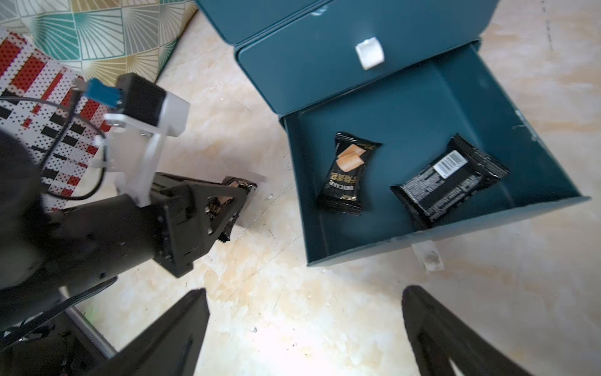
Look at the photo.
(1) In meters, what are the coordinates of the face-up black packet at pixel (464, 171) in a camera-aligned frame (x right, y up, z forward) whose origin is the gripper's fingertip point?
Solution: 0.151, 0.062, 0.101
